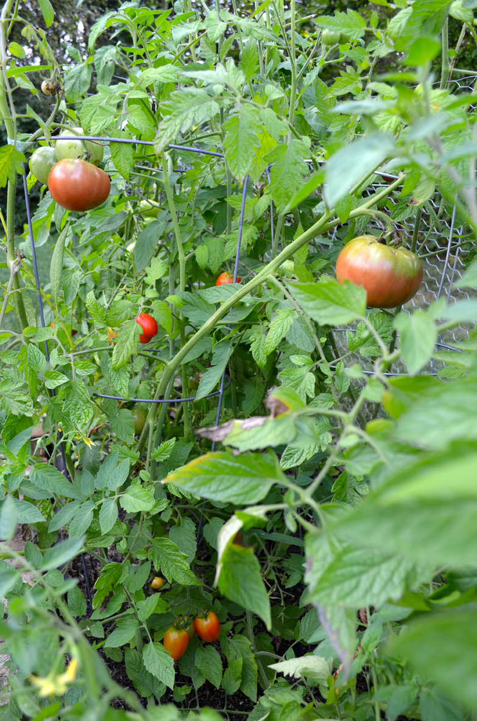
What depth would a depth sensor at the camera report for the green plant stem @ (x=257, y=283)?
roughly 70.3 cm
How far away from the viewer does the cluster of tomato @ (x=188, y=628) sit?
roughly 89.4 cm
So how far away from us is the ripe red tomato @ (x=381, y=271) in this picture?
roughly 70.3 cm
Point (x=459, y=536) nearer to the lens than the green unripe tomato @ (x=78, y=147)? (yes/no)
yes
